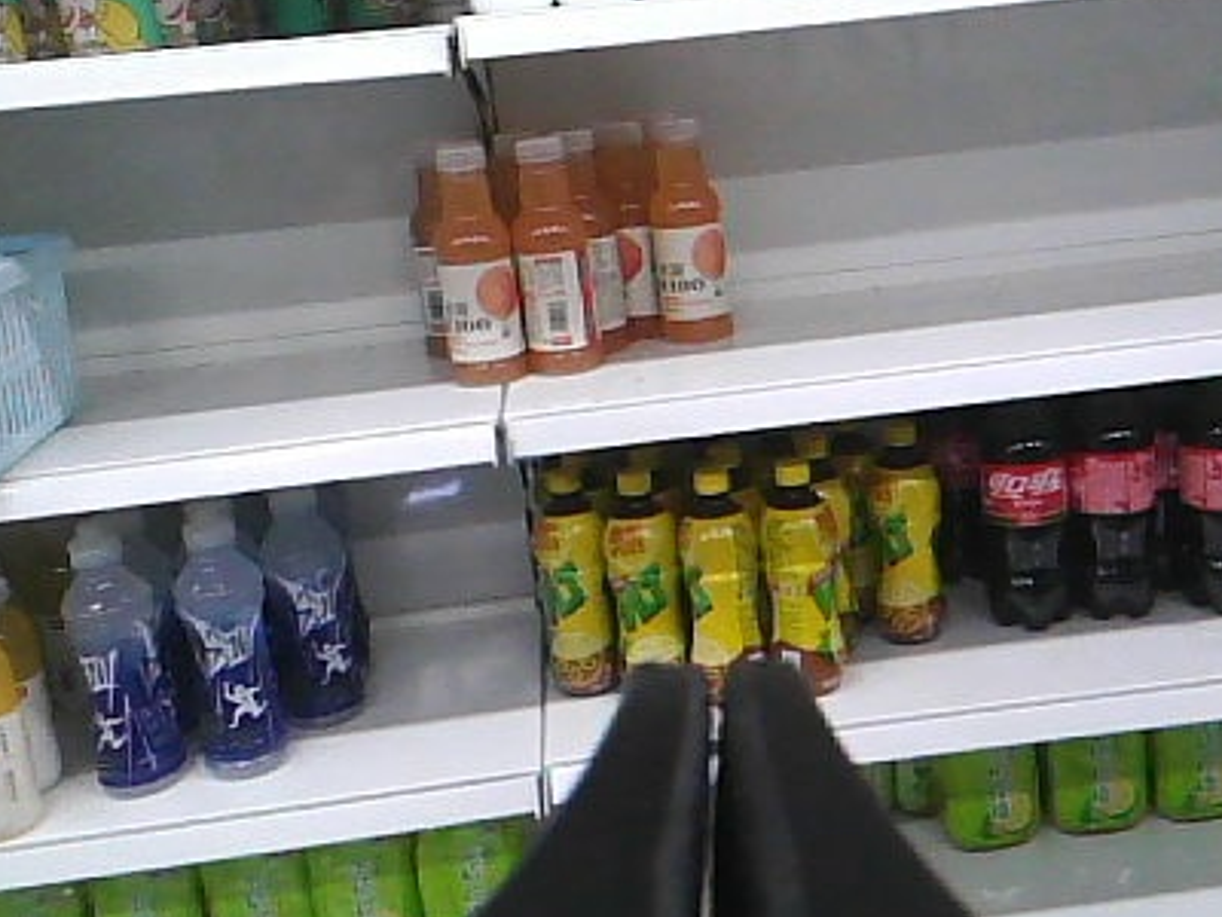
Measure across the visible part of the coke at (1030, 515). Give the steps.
Actual size: about 7.3 cm
Endpoints: (982, 515), (1064, 515)
Size in the image = 1064 - 982 = 82 px
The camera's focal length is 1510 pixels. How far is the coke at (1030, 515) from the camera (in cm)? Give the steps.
Distance from the camera = focal length * actual size / size in the image = 1510 * 7.3 / 82 = 134.4 cm
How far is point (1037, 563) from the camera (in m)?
1.366
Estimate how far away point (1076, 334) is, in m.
1.236
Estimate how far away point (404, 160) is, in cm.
143.2
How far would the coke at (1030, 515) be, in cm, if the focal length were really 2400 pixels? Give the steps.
Distance from the camera = focal length * actual size / size in the image = 2400 * 7.3 / 82 = 213.7 cm
